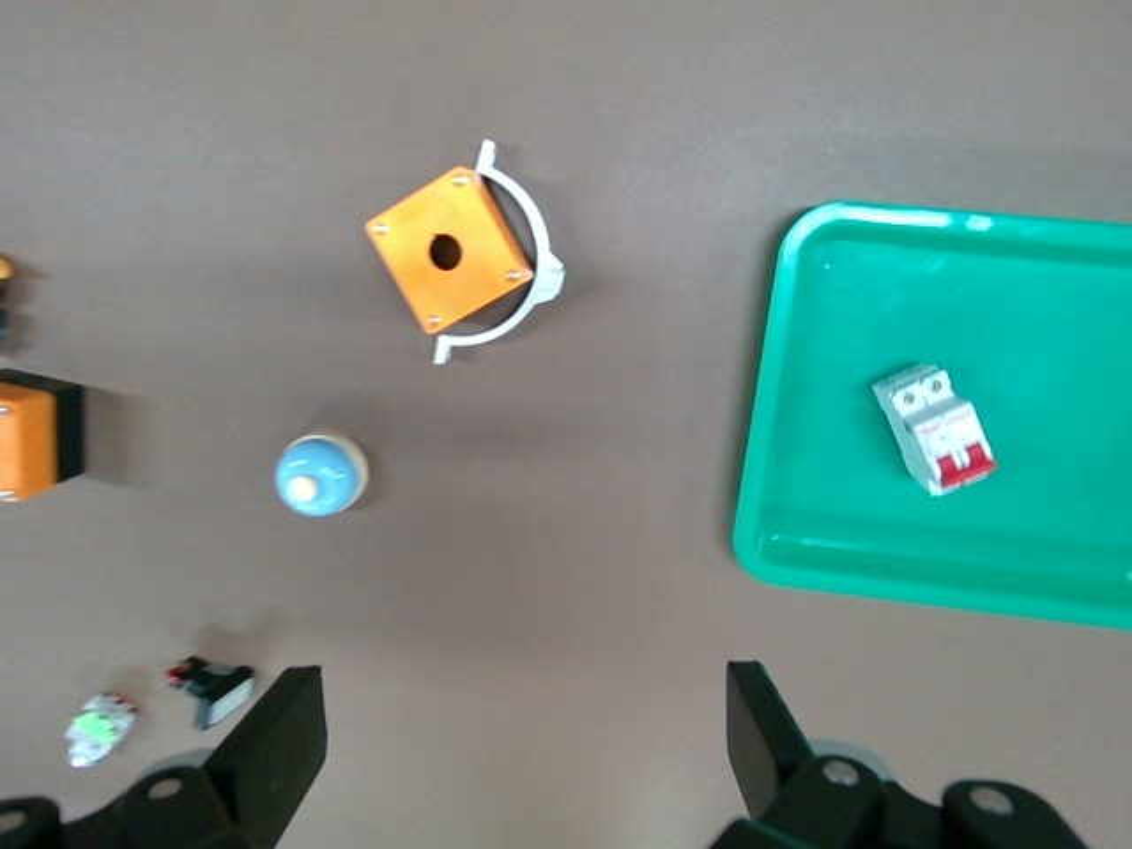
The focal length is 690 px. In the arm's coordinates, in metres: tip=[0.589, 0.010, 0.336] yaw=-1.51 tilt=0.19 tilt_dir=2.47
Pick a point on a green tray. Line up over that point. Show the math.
Green tray: at (1012, 301)
Where the gripper would land: (611, 390)
Gap right in the picture ≈ 0.261 m
Gap up in the picture ≈ 0.064 m
Picture right, in the arm's axes = (cos(yaw), sin(yaw)) = (cos(-1.51), sin(-1.51)) = (0.061, -0.998)
Picture up, in the arm's axes = (-sin(yaw), cos(yaw)) = (0.998, 0.061)
Move = gap right × picture right + gap up × picture up = 0.261 × (0.061, -0.998) + 0.064 × (0.998, 0.061) = (0.080, -0.257) m
Goal = tip + move = (0.589, 0.010) + (0.080, -0.257) = (0.669, -0.247) m
Length of the move = √(0.080² + (-0.257)²) = 0.269 m
Lined up before moving (within 0.02 m)? 0.269 ≥ 0.02, so no
